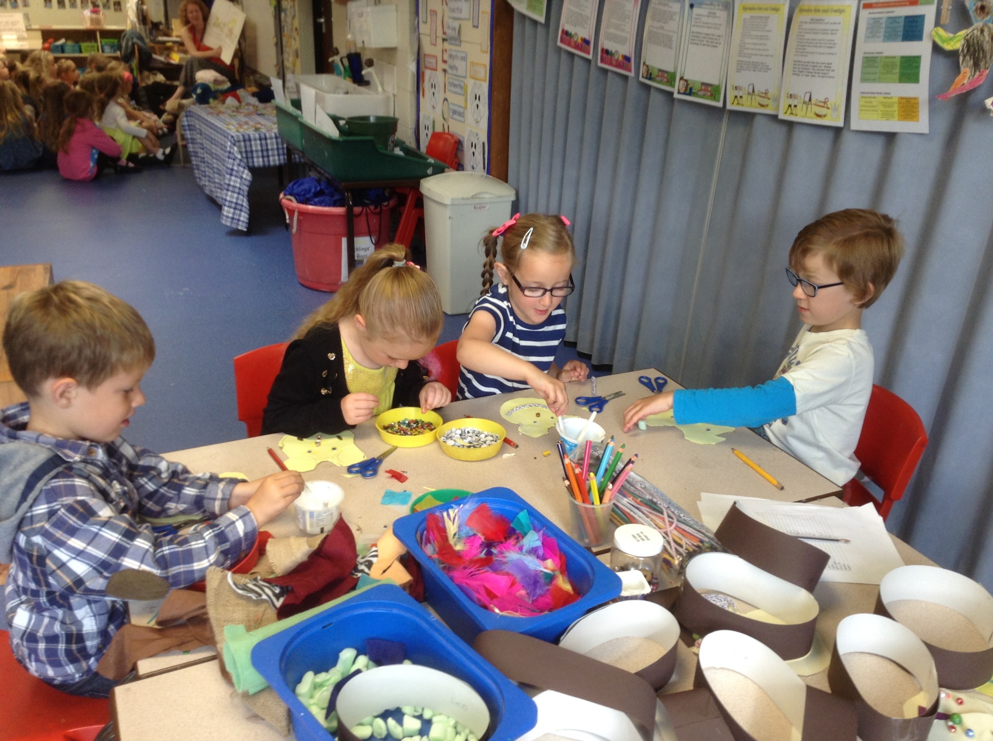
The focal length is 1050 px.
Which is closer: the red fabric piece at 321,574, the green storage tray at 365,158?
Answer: red fabric piece
